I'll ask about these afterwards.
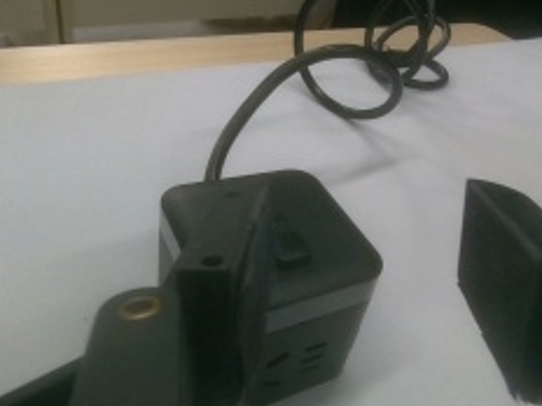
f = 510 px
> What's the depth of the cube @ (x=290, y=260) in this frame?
0.151 m
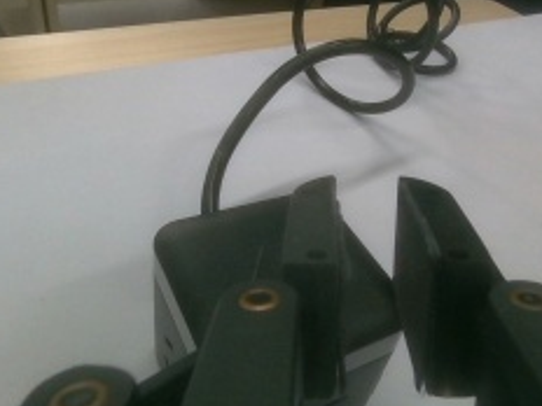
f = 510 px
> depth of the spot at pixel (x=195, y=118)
0.294 m
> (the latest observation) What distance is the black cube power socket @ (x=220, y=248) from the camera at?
0.147 m
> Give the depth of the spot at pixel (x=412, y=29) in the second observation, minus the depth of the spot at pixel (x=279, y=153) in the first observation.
0.172 m
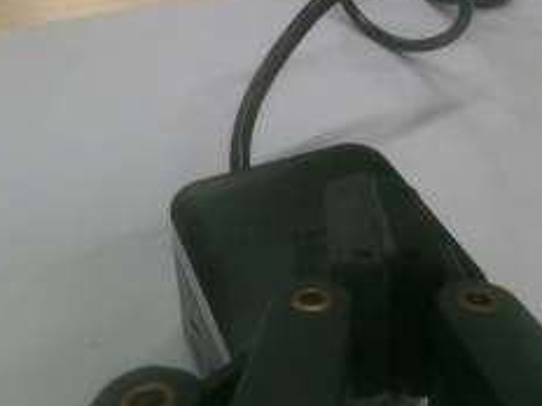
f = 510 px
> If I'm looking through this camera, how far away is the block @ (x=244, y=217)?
0.118 m
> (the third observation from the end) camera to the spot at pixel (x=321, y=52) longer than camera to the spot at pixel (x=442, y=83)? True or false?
false
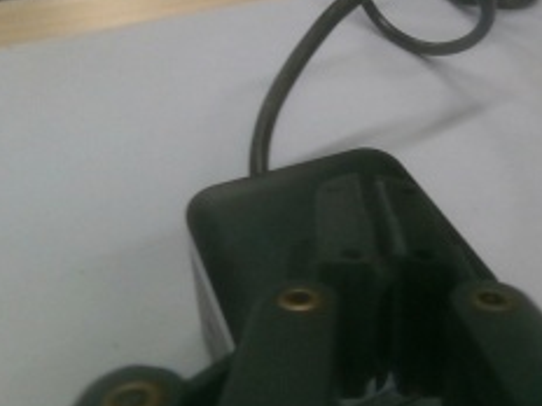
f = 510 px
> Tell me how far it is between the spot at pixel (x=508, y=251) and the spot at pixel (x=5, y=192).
0.193 m
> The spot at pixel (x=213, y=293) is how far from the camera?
0.091 m
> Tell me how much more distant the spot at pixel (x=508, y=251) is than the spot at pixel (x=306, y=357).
0.125 m
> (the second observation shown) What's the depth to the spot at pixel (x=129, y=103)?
0.296 m
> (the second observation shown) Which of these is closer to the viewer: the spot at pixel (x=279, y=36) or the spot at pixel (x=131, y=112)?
the spot at pixel (x=131, y=112)
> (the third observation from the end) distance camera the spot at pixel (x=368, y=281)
0.145 m
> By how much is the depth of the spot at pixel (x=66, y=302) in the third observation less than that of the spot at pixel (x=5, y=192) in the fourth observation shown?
0.036 m
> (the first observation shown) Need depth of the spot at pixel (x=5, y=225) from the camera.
0.230 m
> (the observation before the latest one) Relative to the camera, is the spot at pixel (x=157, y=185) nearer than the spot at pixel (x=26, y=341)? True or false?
false
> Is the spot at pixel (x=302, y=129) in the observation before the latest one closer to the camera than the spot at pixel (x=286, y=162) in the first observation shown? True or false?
true
